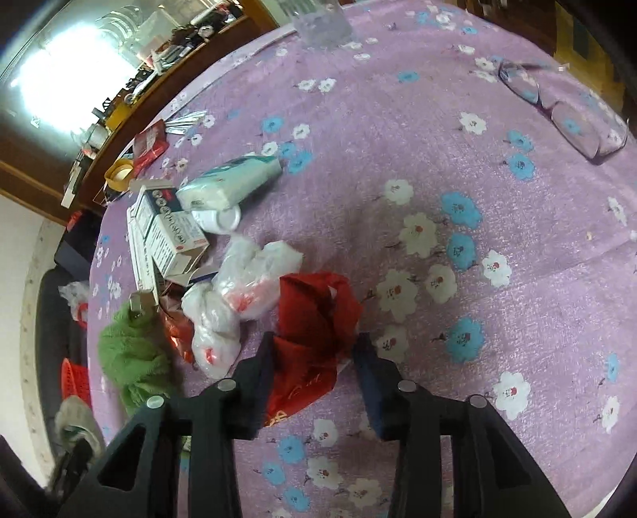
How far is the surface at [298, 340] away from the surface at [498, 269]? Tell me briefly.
About 11.3 centimetres.
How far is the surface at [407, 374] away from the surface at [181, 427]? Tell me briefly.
About 10.7 centimetres.
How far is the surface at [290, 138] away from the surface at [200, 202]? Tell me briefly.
About 10.6 centimetres.
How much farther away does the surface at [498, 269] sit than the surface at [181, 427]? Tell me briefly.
Estimated 4.6 centimetres.
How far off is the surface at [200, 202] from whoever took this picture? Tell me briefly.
It's 15.4 centimetres away.
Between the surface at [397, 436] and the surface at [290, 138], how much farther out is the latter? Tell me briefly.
Around 13.8 centimetres, I think.
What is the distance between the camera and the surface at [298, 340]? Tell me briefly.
Around 10.4 centimetres.
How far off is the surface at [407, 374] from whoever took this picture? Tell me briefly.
Looks like 11.4 centimetres.
